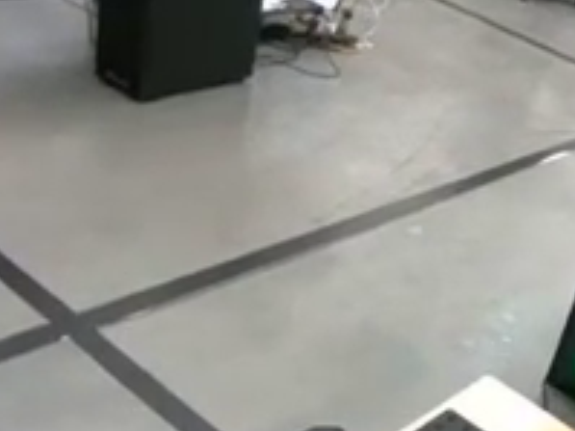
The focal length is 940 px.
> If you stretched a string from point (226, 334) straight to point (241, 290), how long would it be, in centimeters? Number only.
22.6
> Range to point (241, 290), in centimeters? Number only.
276.1
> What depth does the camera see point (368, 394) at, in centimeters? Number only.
241.2
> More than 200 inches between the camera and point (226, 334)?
no
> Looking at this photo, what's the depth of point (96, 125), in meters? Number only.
3.548
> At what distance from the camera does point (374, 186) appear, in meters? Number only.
3.526
